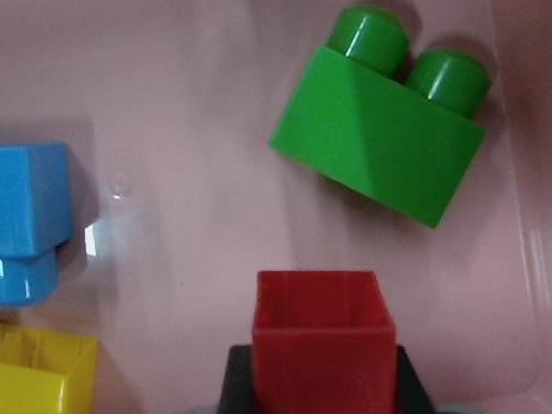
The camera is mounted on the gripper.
Moving forward 0.02 m along where it's aimed, does the hand stay short of the green block near (386, 137)? Return a boolean. True
What horizontal-and-vertical displacement aligns the gripper with the green block near (386, 137), in meters? Roughly is fine. 0.02 m right, 0.07 m up
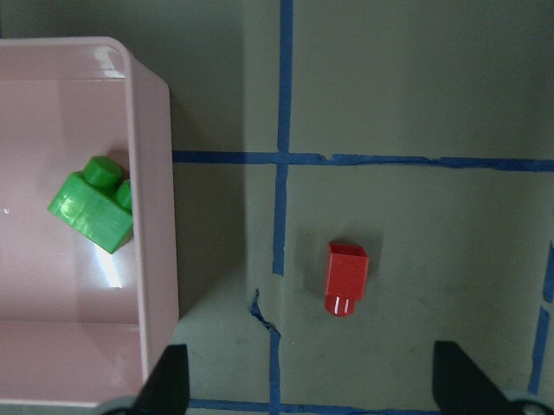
Moving forward 0.08 m along where it's aimed, does the hand stay short of the green block near (91, 203)? Return a boolean. True
What horizontal-and-vertical displacement aligns the gripper with the green block near (91, 203), in meters? Roughly is fine. 0.16 m left, 0.05 m up
